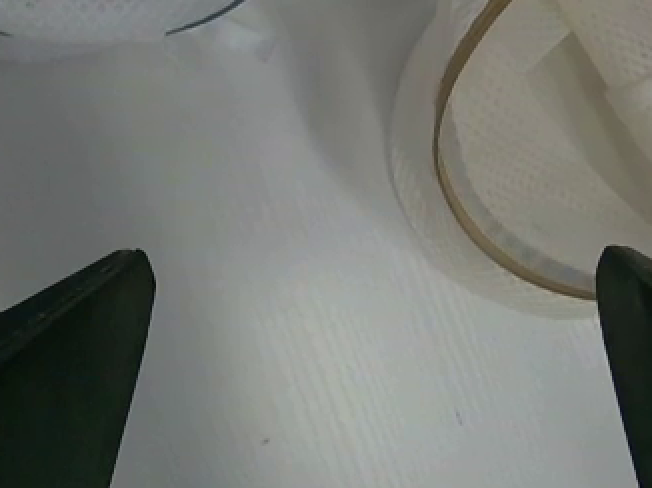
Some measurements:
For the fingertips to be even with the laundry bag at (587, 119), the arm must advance 15 cm.
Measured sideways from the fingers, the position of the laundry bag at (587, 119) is 9 cm to the right.
